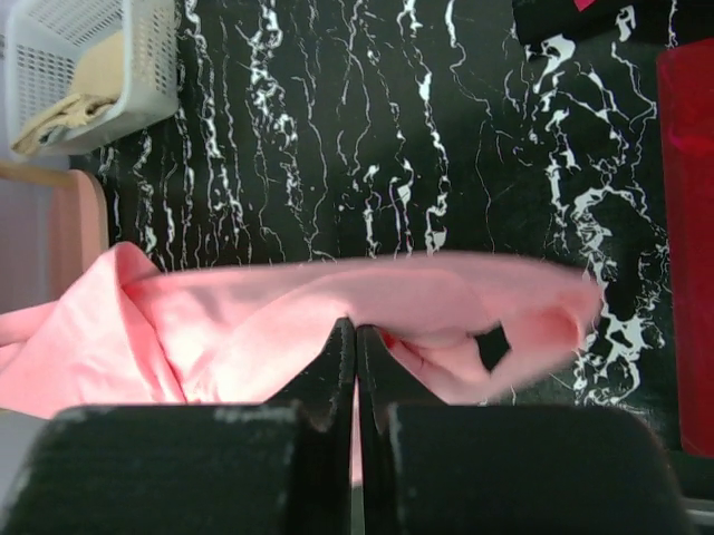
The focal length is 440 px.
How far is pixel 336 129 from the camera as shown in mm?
503

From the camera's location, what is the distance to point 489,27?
414mm

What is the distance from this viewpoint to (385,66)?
471 mm

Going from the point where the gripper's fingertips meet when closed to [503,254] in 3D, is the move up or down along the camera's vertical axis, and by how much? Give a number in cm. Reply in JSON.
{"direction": "up", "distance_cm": 3.6}

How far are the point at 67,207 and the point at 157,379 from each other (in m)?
0.723

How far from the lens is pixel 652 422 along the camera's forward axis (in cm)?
34.2

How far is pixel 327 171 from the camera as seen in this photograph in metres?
0.509

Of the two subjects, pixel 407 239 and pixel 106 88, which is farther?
pixel 106 88

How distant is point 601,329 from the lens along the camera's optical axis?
1.184ft

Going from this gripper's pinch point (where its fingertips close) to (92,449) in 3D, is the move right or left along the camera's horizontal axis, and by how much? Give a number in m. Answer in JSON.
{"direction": "left", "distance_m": 0.018}

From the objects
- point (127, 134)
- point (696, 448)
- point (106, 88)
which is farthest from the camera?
point (127, 134)

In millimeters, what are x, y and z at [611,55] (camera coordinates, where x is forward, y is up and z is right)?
(359, 181, 208)

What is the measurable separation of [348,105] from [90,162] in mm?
553

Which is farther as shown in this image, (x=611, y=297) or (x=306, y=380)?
(x=611, y=297)

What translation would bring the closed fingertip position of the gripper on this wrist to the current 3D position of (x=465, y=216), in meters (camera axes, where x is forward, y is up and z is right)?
(0.274, 0.073, 0.103)

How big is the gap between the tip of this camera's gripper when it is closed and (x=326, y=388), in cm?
6.4

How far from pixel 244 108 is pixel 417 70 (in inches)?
9.84

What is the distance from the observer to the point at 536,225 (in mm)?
389

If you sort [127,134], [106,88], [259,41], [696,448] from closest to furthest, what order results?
[696,448]
[259,41]
[106,88]
[127,134]

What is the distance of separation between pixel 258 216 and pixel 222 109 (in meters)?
0.170

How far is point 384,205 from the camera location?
0.469 metres

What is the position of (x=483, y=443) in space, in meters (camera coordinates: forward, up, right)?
(0.032, -0.013, 0.009)

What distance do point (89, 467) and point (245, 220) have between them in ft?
1.858

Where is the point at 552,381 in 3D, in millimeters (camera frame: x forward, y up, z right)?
(380, -96, 167)

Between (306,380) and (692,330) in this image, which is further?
(692,330)

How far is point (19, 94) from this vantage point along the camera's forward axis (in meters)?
0.726

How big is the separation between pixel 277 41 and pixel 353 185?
0.753 feet
